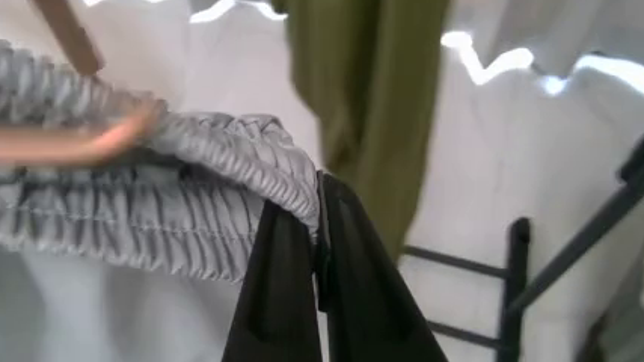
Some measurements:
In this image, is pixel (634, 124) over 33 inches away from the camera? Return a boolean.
true

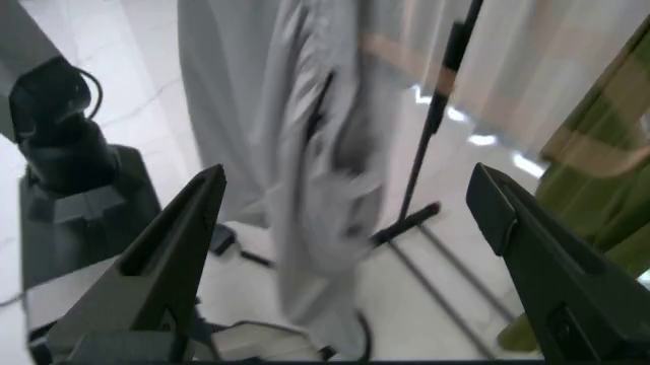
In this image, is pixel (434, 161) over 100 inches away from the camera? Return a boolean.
false

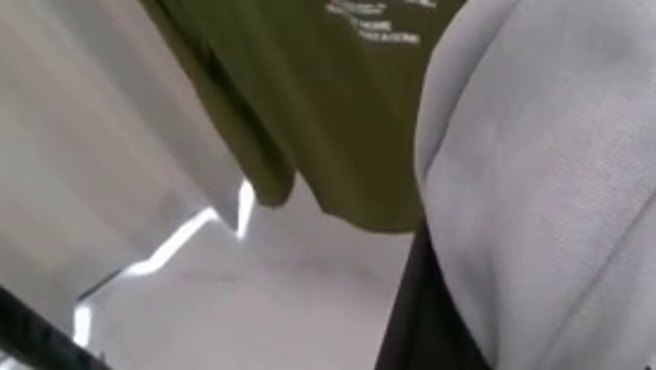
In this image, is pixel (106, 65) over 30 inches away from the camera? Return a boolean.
true

